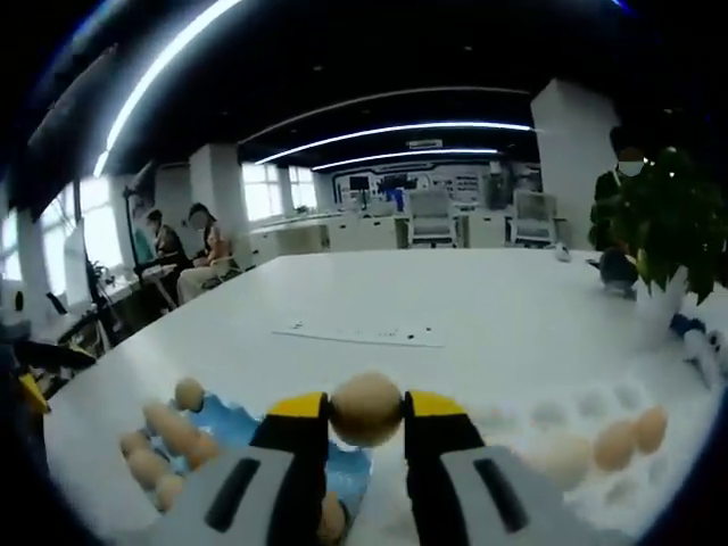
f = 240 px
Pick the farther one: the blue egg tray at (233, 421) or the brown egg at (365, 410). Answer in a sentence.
Of the blue egg tray at (233, 421) and the brown egg at (365, 410), the more distant from the viewpoint is the blue egg tray.
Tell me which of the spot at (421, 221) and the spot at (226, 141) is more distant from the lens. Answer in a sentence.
Of the spot at (421, 221) and the spot at (226, 141), the one with the larger depth is the spot at (226, 141).
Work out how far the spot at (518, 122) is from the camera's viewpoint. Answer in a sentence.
By my estimate, the spot at (518, 122) is 3270 mm from the camera.
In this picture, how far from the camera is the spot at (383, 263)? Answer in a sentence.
The range from the camera to the spot at (383, 263) is 744 mm.
